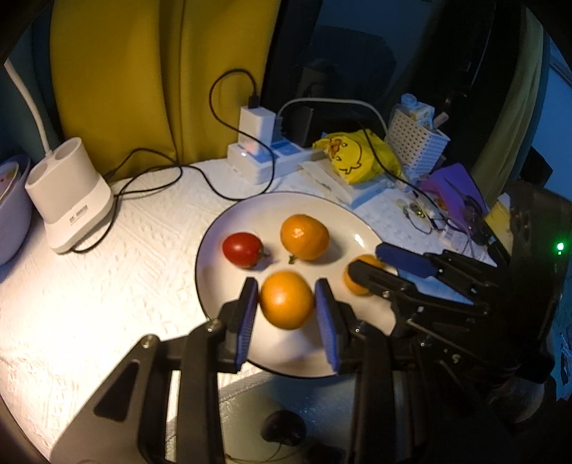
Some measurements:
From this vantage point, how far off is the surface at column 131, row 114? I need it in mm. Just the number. 177
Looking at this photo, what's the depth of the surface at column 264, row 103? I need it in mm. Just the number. 305
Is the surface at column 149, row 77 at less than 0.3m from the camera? Yes
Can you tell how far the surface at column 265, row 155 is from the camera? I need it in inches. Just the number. 10.7
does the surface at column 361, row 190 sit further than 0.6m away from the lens No
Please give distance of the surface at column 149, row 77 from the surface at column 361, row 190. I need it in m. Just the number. 0.293
